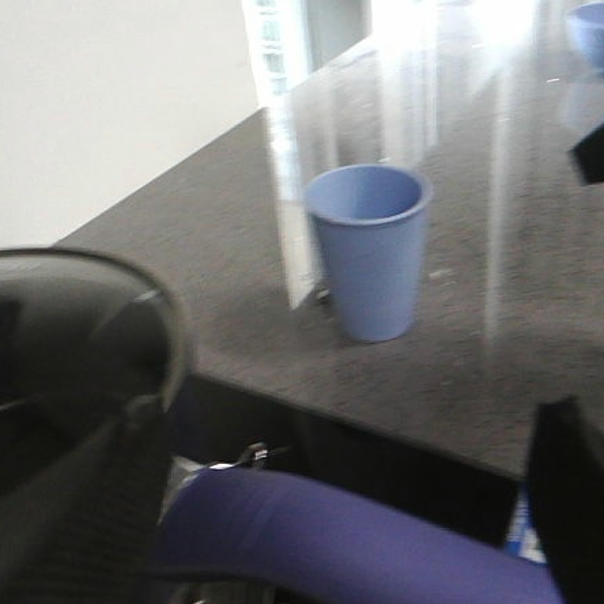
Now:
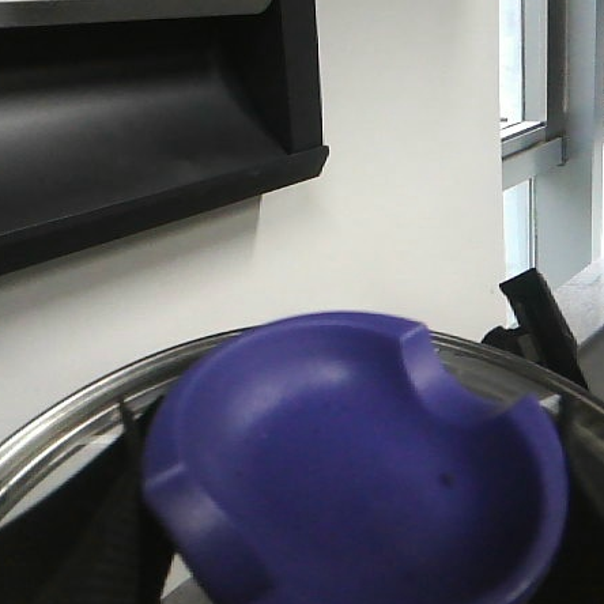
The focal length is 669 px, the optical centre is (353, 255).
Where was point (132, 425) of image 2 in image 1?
on the gripper
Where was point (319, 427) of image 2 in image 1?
out of view
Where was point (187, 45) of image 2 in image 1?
out of view
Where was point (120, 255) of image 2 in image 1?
out of view
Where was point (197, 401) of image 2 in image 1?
moved
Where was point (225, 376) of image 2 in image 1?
moved
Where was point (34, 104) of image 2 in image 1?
out of view
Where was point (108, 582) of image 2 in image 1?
on the gripper
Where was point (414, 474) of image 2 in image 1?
out of view
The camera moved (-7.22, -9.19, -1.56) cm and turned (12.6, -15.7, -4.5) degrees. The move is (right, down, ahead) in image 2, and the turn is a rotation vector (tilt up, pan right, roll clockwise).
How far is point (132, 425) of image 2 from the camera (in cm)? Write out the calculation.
Same point in image 1: it moves with the camera, so can't triangulate
Estimated depth ≈ 9.9 cm
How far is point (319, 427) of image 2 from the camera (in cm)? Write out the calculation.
Same point in image 1: out of view, so can't triangulate
Estimated depth ≈ 10.9 cm
